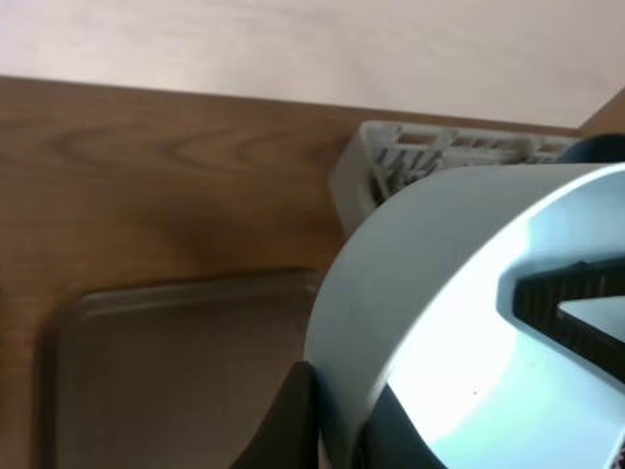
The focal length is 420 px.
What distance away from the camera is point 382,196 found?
48.9cm

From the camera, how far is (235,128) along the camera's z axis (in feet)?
1.92

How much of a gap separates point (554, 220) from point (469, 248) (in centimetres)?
8.3

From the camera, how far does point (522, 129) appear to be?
0.85 meters

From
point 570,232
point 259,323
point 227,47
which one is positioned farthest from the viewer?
point 227,47

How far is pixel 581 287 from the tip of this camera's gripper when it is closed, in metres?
0.09

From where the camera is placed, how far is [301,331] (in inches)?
18.26

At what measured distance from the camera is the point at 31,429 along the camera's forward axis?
347 millimetres

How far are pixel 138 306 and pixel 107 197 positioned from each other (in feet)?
0.44

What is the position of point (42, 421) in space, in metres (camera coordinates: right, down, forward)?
(-0.217, 0.150, 0.351)

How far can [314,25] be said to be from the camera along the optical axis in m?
0.55

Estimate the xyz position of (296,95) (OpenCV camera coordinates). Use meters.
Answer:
(-0.024, -0.210, 0.644)

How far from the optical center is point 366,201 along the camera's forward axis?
507 mm

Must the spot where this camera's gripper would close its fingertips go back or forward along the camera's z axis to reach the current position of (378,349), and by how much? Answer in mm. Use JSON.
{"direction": "back", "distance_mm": 24}

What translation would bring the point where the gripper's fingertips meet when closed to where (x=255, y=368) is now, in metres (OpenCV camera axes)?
(-0.061, 0.100, 0.332)

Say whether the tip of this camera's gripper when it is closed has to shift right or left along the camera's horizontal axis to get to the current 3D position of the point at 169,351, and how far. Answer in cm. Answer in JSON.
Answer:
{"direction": "left", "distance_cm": 14.0}

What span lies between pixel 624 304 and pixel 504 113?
763 millimetres

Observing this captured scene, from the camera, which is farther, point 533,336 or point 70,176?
point 70,176

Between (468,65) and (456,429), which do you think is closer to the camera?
(456,429)

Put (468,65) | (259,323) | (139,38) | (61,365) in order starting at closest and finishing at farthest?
(61,365) → (259,323) → (139,38) → (468,65)

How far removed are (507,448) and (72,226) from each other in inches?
17.43

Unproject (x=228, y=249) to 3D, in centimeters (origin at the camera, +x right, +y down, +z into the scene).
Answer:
(-9.4, 1.7, 48.8)

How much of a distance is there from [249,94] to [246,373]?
0.40 metres

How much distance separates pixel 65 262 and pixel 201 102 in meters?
0.28

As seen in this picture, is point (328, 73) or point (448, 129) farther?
point (328, 73)

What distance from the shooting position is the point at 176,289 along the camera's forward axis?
440mm

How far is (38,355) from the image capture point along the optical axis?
374mm
